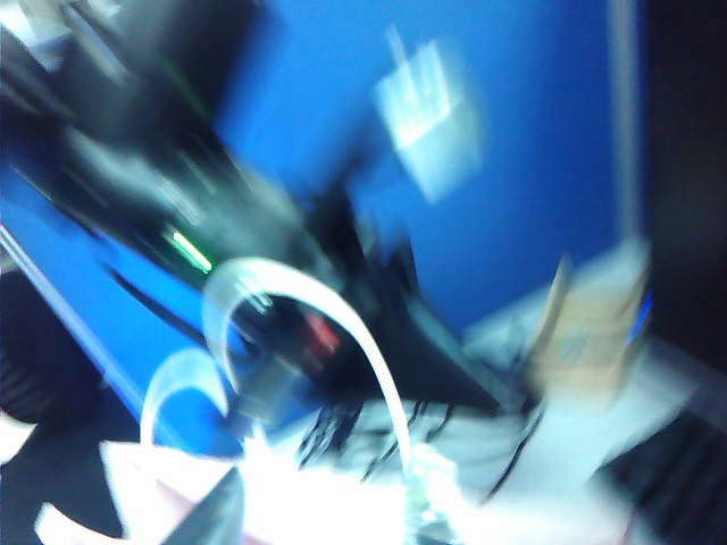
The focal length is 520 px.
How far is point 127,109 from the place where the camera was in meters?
0.189

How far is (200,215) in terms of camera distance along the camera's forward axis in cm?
20.3

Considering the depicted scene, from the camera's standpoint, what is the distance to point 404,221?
0.543 m

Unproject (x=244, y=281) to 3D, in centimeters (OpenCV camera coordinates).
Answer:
(-4.8, 0.4, 19.9)

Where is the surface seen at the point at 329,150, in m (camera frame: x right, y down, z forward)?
(-0.037, -0.112, 0.480)

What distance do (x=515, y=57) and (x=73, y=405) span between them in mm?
1198

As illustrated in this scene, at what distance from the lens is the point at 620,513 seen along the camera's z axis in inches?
16.45

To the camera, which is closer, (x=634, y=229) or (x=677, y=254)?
(x=677, y=254)

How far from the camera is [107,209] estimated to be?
0.668ft

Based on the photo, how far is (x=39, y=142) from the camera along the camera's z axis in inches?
7.41

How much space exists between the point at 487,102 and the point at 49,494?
111.0 centimetres

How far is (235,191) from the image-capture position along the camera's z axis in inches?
8.26

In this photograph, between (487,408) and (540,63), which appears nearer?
(487,408)

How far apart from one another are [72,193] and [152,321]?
1.021 feet

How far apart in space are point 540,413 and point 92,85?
1.626 ft

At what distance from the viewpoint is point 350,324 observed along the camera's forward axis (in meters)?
0.189

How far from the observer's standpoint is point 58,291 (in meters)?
0.449

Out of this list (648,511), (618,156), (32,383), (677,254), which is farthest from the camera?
(32,383)

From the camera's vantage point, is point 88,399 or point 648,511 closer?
point 648,511

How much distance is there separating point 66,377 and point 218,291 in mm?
1170

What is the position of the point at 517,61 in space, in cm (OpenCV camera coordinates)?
(14.3, -20.4, 50.5)

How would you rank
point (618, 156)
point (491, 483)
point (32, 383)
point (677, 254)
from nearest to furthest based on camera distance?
1. point (677, 254)
2. point (491, 483)
3. point (618, 156)
4. point (32, 383)

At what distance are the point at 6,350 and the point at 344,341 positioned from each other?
118.7 cm
